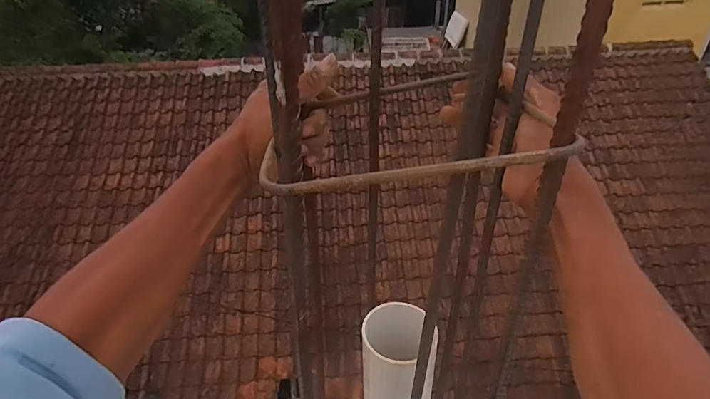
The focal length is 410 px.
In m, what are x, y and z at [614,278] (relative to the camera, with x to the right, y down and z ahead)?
(0.174, 0.053, 0.279)

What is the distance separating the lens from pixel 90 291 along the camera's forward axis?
287 millimetres

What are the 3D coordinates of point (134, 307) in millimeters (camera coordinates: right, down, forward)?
(-161, 79, 303)

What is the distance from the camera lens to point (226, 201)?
366 mm

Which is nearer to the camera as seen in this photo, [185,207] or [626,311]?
[626,311]

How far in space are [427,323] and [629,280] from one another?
14.6 centimetres

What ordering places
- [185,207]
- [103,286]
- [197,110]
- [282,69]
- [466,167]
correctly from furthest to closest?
1. [197,110]
2. [185,207]
3. [103,286]
4. [466,167]
5. [282,69]

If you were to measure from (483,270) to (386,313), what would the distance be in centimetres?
14.5

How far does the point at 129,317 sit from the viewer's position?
300 mm

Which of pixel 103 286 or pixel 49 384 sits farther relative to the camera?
pixel 103 286

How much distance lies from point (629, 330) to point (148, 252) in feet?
1.09

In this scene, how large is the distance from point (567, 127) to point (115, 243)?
1.062 feet

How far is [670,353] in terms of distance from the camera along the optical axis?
0.24 meters

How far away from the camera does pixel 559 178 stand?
279mm

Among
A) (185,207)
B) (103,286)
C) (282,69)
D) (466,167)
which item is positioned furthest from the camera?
(185,207)

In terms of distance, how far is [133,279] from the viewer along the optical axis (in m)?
0.30

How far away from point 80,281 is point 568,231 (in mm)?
354

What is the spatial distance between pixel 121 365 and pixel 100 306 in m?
0.05

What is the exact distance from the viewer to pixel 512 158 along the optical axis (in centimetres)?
25.3

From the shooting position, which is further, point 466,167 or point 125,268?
point 125,268

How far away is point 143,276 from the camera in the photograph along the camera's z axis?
30.8cm

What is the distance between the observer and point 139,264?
30.7 cm

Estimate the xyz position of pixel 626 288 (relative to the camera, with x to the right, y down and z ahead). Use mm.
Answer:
(178, 59, 272)
